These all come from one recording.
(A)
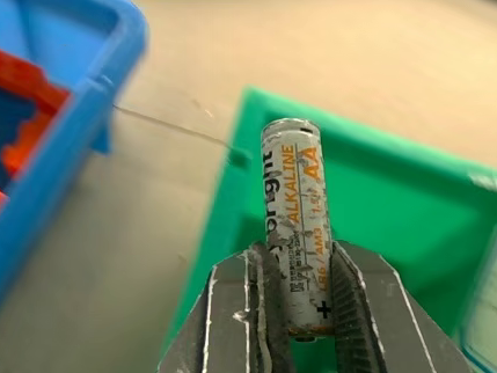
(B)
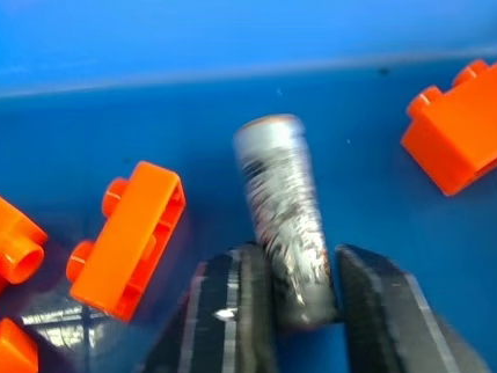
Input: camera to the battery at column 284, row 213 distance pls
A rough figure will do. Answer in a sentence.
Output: The picture puts the battery at column 284, row 213 at a depth of 93 mm.
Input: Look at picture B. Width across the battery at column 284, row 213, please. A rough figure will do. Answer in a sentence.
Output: The battery at column 284, row 213 is roughly 14 mm across.
